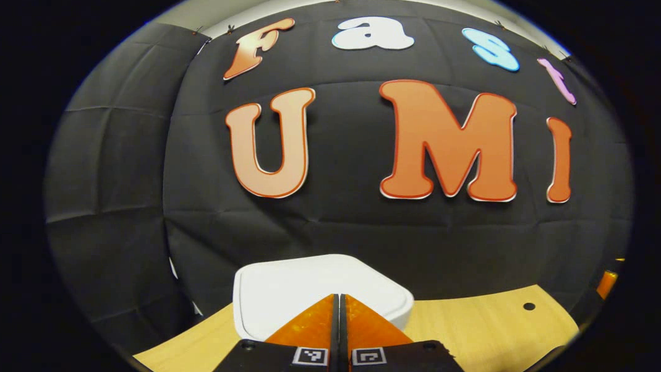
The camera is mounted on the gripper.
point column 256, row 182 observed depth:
21.2 in
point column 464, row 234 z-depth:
16.3 in
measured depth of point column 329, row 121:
18.4 in
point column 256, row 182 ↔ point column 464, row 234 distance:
23.4 in
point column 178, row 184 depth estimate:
22.5 in
